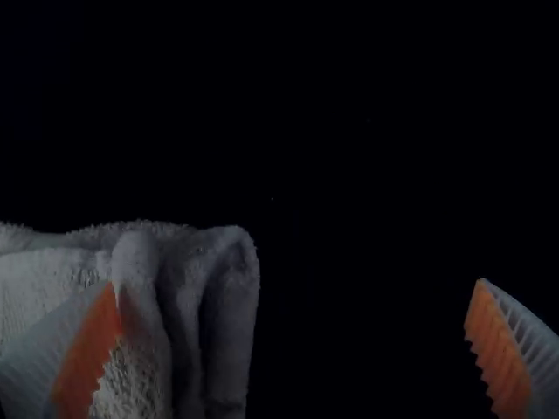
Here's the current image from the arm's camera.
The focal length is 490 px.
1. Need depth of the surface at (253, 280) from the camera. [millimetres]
139
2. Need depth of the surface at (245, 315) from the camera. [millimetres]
138
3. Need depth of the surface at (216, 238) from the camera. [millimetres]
132
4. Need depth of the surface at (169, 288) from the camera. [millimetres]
126
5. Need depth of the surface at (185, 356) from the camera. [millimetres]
124
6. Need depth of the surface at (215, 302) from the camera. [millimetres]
135
